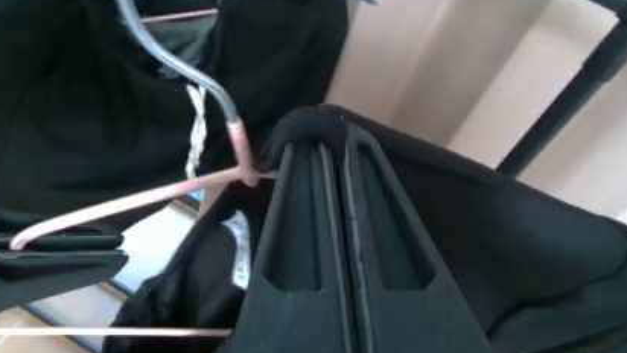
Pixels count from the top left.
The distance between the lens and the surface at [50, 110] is 54.3 cm.
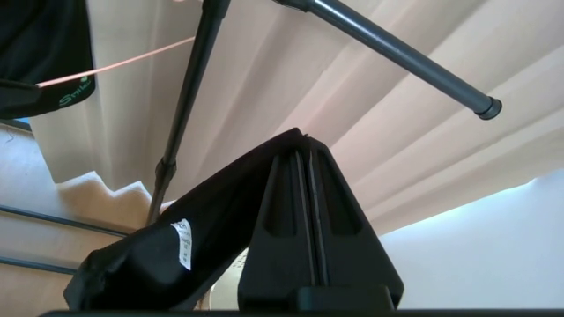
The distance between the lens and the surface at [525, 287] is 72.7 cm.
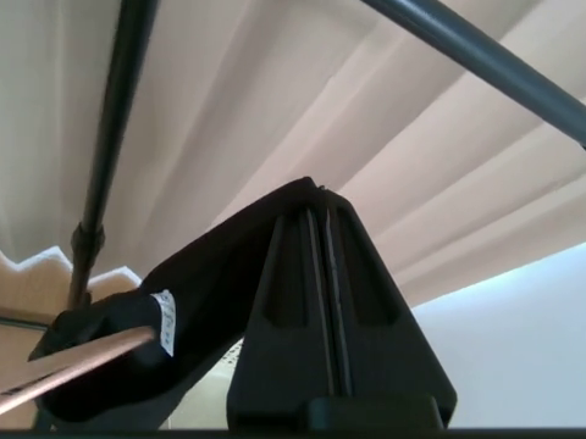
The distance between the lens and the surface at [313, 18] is 48.9 cm.
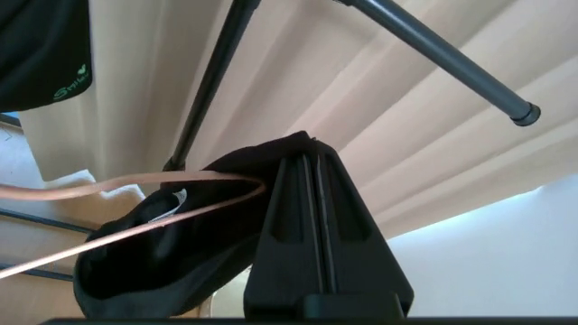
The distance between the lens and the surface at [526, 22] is 46.7 cm.
